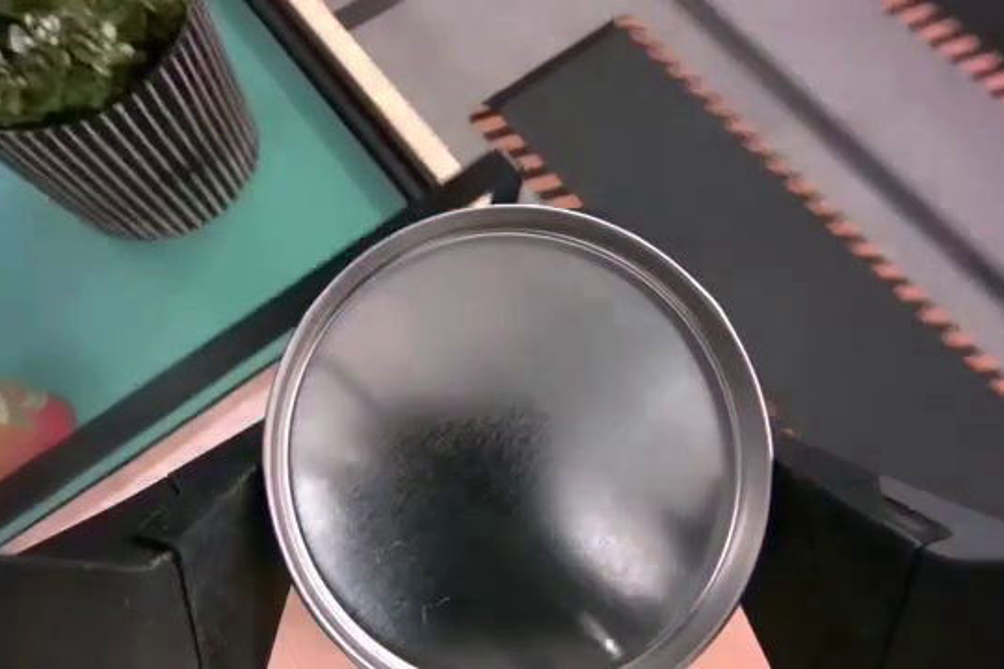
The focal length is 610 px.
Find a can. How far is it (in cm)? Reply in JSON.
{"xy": [517, 437], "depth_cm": 8.5}
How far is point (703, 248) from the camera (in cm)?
129.9
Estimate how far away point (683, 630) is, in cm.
7.7
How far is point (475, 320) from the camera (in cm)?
8.9
